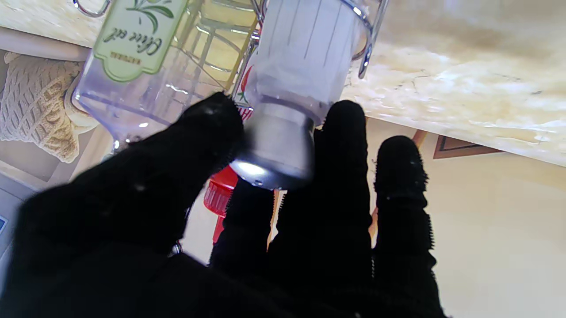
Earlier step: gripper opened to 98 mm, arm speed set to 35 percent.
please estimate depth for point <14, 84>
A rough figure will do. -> Maybe 418 millimetres.
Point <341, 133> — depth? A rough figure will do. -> Depth: 102 millimetres.
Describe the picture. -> Seen upside down, black gripper fingers reach around the silver cap of a whitish container in a wire rack, beside a clear bottle labelled olive oil.
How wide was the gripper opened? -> 98 mm
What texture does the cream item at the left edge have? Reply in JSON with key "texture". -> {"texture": "chunky braided knit"}
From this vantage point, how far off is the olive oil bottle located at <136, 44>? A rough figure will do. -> 89 millimetres, roughly.
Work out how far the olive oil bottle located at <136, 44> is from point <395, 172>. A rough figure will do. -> Straight line: 121 millimetres.
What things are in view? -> There is a clear bottle with a green label, a whitish container with a silver cap, a metal wire rack, something red, a cream knitted item, a marbled surface and black gripper fingers.
